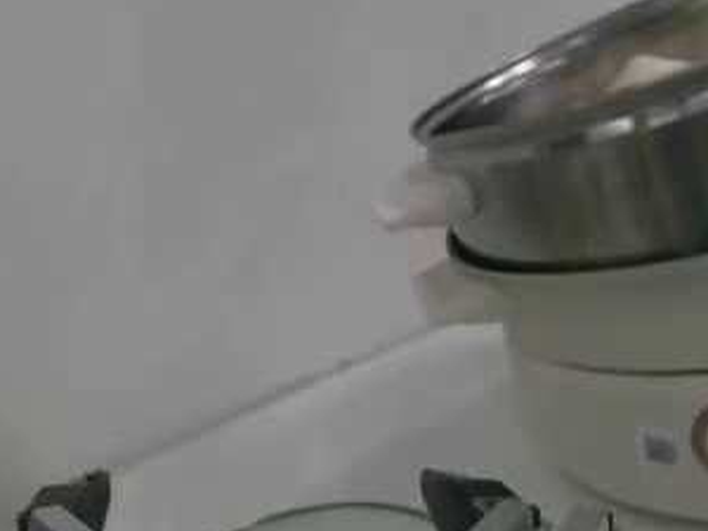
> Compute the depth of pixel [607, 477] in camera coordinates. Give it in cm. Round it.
The camera is 41cm from pixel [607, 477].
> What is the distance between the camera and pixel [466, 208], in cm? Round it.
Its depth is about 40cm.
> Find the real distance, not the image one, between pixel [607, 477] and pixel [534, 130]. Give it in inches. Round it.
Approximately 7in.
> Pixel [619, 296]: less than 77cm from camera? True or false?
true
